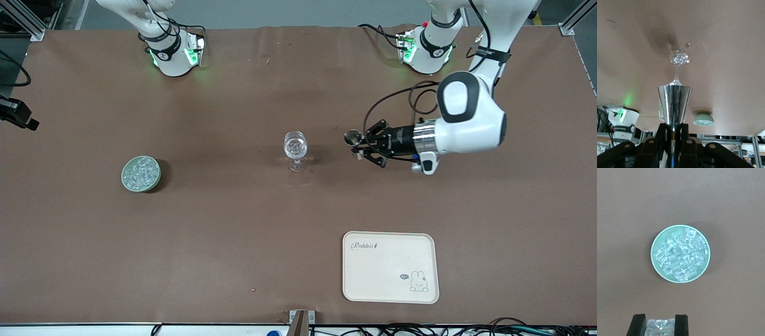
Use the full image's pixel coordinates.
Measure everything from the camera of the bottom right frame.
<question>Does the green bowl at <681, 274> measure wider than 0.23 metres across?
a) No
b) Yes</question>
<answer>a)</answer>
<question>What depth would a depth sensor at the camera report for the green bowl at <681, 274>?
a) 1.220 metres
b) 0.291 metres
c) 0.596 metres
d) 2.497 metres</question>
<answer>c)</answer>
